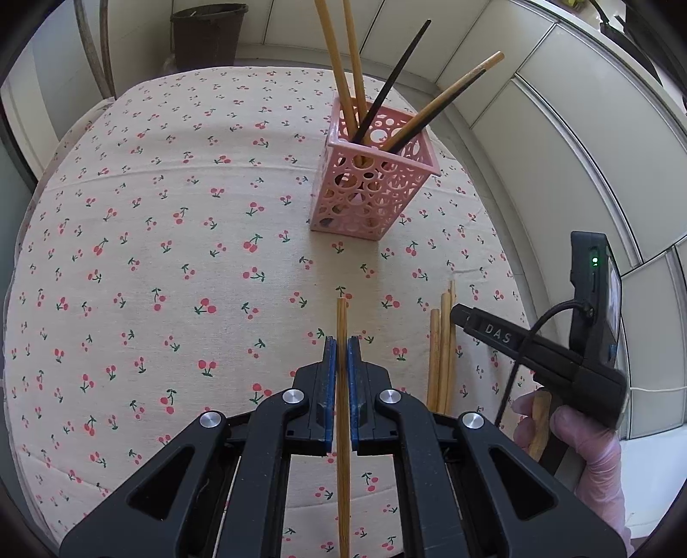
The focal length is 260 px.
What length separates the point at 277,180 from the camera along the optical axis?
0.795 feet

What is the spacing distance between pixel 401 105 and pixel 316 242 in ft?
1.042

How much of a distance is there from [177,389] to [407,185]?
0.219 m

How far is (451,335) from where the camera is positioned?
23.2 cm

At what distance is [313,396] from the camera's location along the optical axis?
0.259 feet

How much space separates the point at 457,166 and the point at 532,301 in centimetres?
59.4

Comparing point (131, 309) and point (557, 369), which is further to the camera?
point (131, 309)

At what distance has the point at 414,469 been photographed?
47mm

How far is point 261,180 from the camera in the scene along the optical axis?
23.7cm

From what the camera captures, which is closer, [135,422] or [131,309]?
[135,422]

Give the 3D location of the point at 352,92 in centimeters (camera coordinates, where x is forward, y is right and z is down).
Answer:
(34.5, 1.4, -29.9)

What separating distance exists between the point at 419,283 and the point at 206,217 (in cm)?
20.5

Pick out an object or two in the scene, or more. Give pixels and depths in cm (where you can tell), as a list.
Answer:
- pink perforated holder (369, 193): 18.4 cm
- cherry-print cloth (171, 257): 18.4 cm
- wooden chopstick (342, 317)
- dark bin (206, 30)

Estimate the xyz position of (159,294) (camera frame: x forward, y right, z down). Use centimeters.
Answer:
(17.0, -14.3, 1.1)

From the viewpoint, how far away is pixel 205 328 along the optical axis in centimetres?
17.4

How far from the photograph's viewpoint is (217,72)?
287 mm

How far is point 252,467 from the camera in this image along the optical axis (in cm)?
4.6

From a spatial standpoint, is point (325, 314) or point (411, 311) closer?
point (325, 314)
